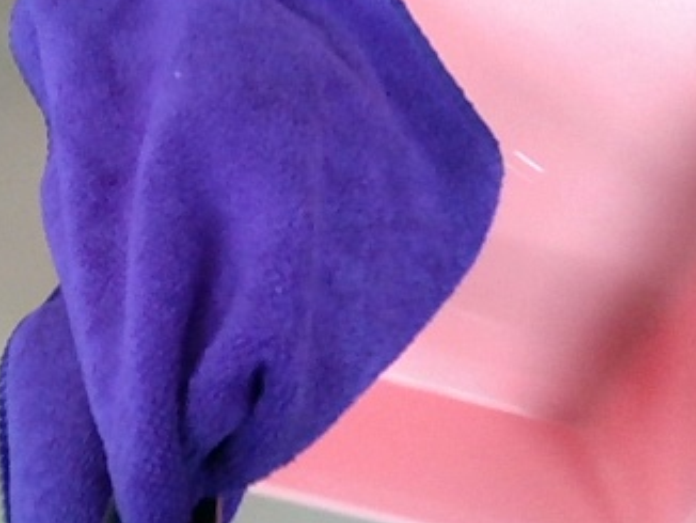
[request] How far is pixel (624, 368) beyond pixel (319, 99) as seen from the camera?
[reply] by 35.4 cm
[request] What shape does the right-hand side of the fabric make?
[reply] A rounded, blunt point
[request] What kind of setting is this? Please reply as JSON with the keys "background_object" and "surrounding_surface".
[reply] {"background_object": "glossy pink container-like object, blurred", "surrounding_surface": "plain greyish surface"}
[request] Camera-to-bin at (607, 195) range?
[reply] Estimated at 44.0 cm.
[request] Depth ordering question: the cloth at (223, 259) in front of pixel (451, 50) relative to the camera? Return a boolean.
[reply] True
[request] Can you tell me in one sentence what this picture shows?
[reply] A bunched-up purple cloth with a soft, fuzzy texture hangs in front of a blurry, glossy pink container-like object, with a plain greyish surface at the edges.
